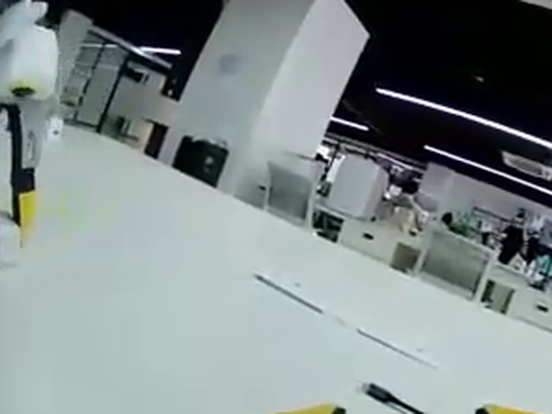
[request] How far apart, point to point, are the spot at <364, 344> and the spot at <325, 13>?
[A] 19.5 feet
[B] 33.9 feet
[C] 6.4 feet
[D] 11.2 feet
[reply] D
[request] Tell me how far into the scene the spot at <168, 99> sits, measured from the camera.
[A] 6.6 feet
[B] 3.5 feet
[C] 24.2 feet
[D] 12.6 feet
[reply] D
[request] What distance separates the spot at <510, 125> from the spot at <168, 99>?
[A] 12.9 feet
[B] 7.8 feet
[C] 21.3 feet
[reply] A
